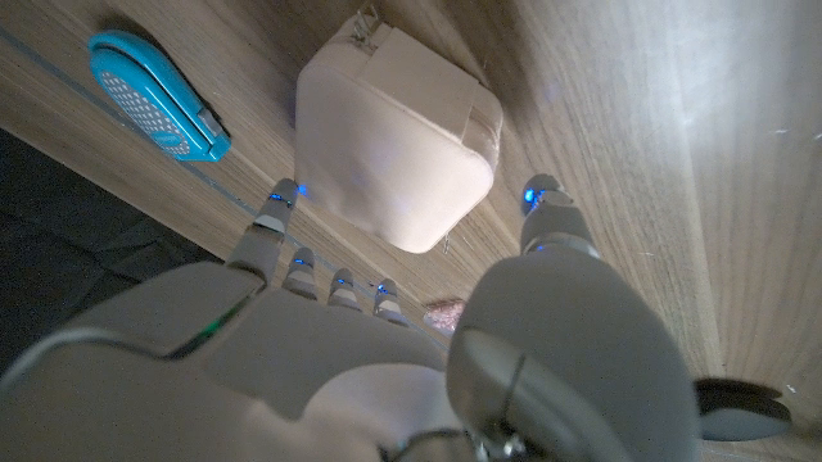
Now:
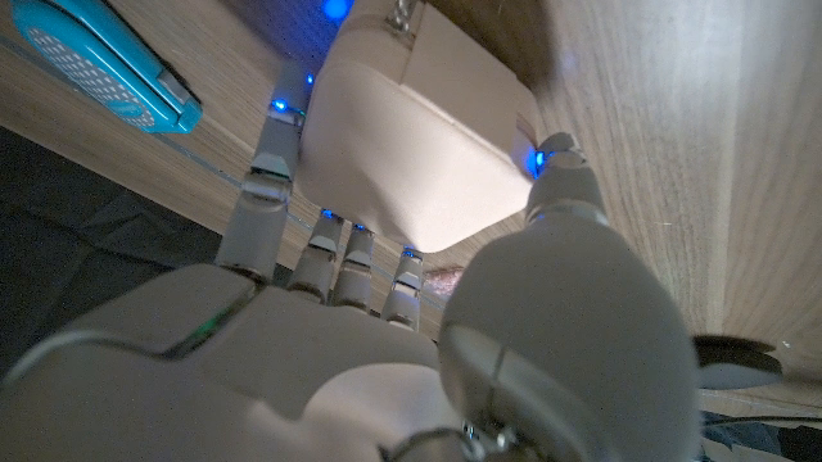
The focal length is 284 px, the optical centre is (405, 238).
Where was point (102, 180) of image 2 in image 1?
[125, 207]
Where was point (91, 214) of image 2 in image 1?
[110, 239]
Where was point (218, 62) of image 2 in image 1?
[251, 102]
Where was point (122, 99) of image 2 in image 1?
[166, 130]
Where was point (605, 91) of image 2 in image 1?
[577, 131]
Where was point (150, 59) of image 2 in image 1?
[194, 99]
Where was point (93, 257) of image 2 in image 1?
[105, 280]
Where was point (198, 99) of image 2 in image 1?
[229, 133]
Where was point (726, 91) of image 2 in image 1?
[677, 133]
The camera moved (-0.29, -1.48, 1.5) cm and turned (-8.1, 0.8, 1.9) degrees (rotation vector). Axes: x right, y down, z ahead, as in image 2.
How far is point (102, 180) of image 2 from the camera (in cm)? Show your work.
Match in image 1: (125, 207)
Lens distortion: small
With the camera's turn undone = (125, 207) rotated by (8.1, -0.8, -1.9) degrees = (109, 175)
Shift in x = 109 - 102 = 7 px, too small to triangulate
Depth by eye: about 47.5 cm
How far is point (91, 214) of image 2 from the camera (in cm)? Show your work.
Match in image 1: (110, 239)
Lens distortion: small
With the camera's turn undone = (110, 239) rotated by (8.1, -0.8, -1.9) degrees = (99, 208)
Shift in x = 99 - 91 = 8 px, too small to triangulate
Depth by eye: about 47.0 cm
